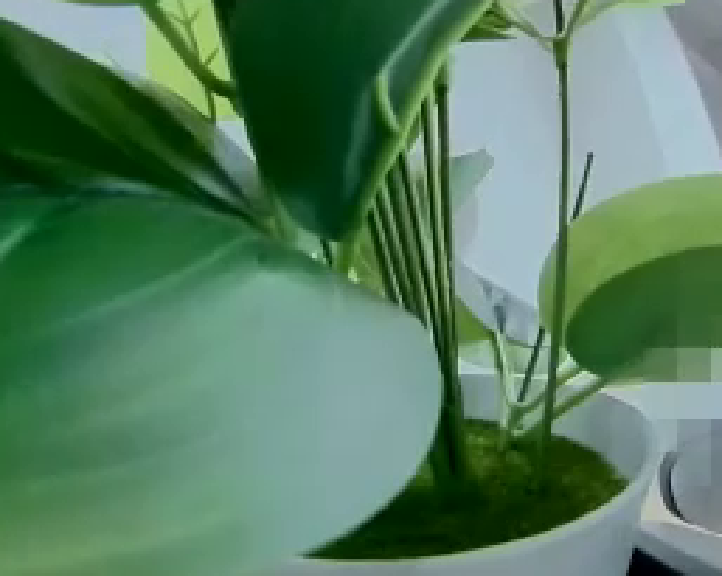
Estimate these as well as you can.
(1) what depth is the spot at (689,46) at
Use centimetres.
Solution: 170.8 cm
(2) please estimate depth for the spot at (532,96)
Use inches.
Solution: 45.4 in
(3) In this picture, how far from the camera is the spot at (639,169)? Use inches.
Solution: 44.0 in
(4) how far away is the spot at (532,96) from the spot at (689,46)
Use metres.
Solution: 1.459 m
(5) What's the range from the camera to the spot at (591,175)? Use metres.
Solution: 1.244 m
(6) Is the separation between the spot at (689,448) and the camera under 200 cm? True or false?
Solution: true
